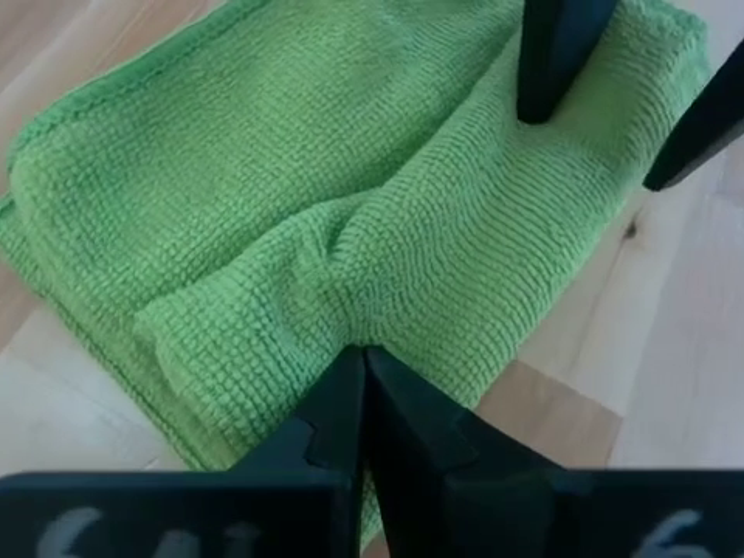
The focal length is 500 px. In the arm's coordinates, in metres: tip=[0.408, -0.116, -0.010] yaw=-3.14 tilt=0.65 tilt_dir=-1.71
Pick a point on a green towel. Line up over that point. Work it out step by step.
Green towel: pixel (292, 196)
Where the gripper would land: (355, 372)
Error right in the picture ≈ -0.015 m
Error up in the picture ≈ 0.043 m
Picture right, in the arm's axes = (cos(yaw), sin(yaw)) = (cos(-3.14), sin(-3.14)) = (-1.000, -0.002)
Picture up, in the arm's axes = (-sin(yaw), cos(yaw)) = (0.002, -1.000)
Move = error right × picture right + error up × picture up = -0.015 × (-1.000, -0.002) + 0.043 × (0.002, -1.000) = (0.015, -0.043) m
Target = tip + move = (0.408, -0.116) + (0.015, -0.043) = (0.423, -0.159) m
Distance to move = √(0.015² + (-0.043)²) = 0.046 m
Lined up to begin with (within 0.02 m)? 0.046 ≥ 0.02, so no
